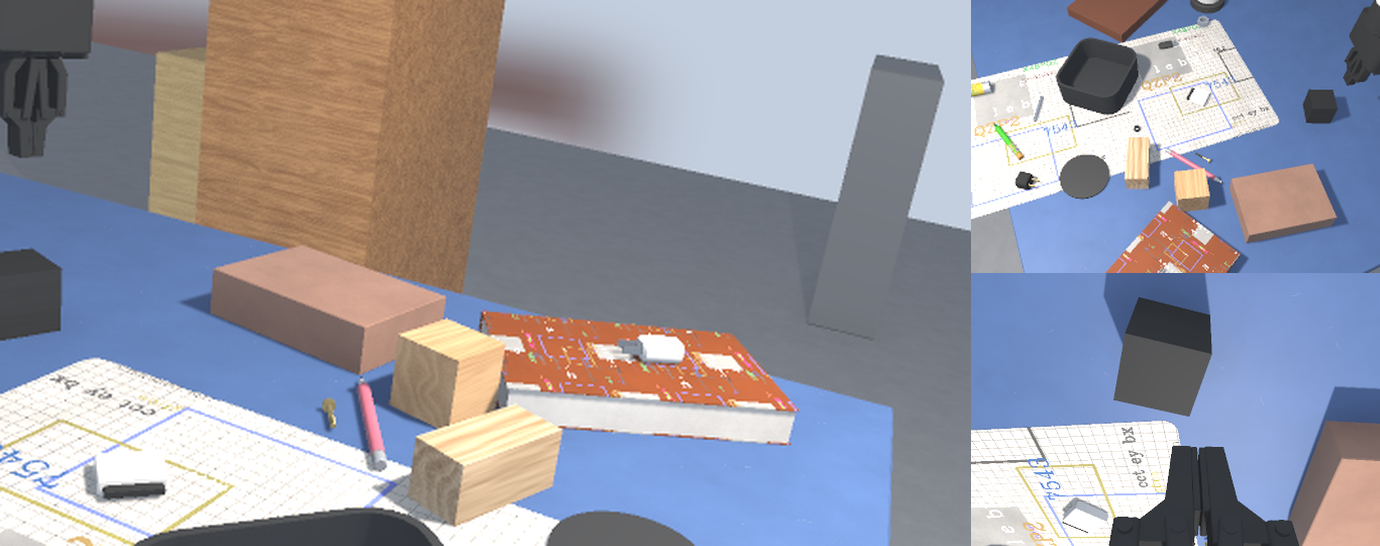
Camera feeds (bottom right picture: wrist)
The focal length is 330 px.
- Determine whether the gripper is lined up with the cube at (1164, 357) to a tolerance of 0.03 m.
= yes
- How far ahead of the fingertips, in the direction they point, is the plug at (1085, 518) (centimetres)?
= 13
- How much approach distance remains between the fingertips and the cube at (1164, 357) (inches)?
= 3
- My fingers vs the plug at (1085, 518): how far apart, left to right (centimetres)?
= left 11
